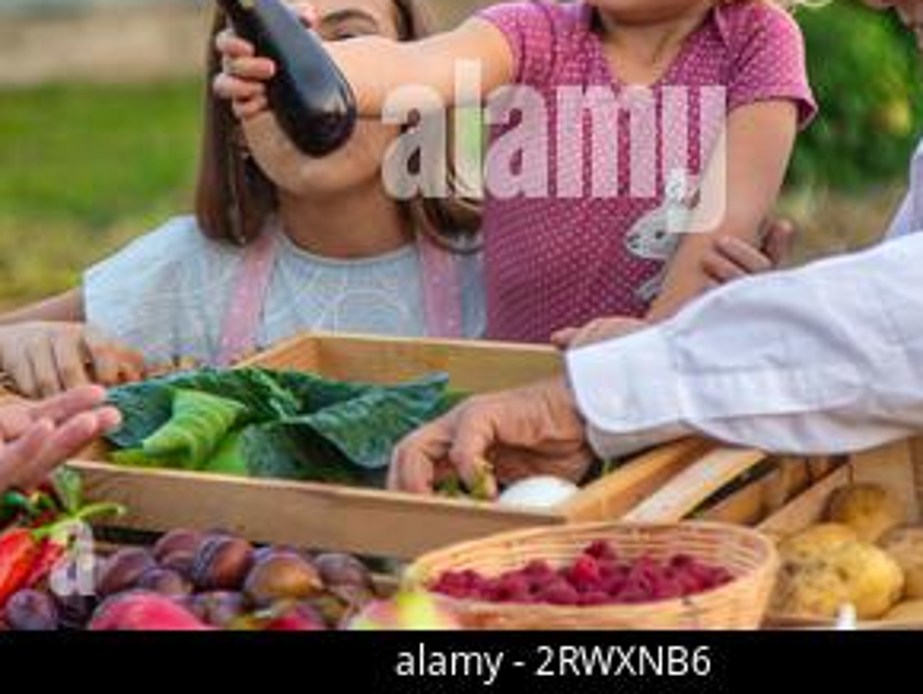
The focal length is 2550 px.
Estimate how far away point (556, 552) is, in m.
2.633
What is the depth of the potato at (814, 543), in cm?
293.5
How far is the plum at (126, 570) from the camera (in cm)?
285.0
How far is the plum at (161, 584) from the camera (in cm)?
281.4
